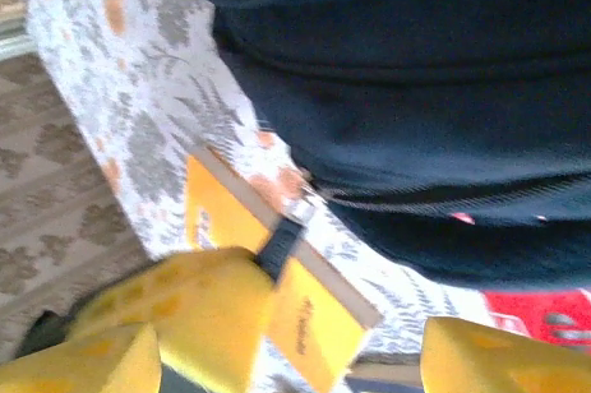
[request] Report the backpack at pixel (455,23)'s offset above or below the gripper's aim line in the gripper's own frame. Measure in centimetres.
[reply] 4.5 up
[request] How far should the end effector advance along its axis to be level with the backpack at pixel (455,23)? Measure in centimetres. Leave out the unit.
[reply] 7.2
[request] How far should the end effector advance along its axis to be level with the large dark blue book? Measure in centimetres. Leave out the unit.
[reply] 17.6
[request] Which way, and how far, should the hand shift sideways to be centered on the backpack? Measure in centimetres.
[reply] 4.7 right
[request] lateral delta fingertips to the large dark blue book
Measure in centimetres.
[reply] 7.5 right
